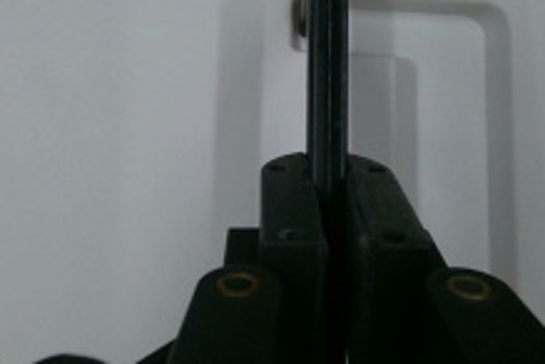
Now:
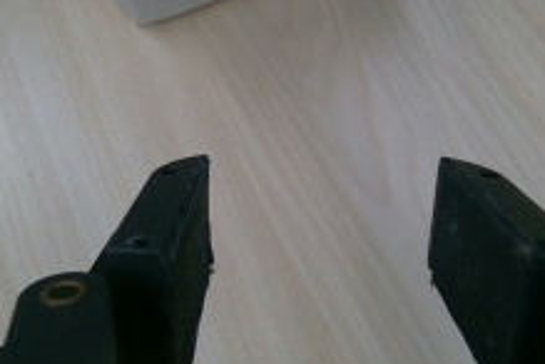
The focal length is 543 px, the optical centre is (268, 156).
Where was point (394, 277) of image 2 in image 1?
out of view
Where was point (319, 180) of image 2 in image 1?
out of view
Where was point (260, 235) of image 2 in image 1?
out of view
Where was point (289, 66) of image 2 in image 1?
out of view
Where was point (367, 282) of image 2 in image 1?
out of view
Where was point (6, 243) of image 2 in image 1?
out of view
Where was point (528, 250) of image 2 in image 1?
on the gripper
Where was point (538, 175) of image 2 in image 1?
out of view
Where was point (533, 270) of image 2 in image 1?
on the gripper
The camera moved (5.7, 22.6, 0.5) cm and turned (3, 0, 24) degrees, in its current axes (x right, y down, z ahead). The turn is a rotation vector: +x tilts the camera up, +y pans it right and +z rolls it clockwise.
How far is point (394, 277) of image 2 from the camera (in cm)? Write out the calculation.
Match in image 1: out of view, so can't triangulate
Depth by eye ≈ 24.0 cm
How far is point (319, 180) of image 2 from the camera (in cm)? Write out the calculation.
Match in image 1: out of view, so can't triangulate
Depth by eye ≈ 25.0 cm
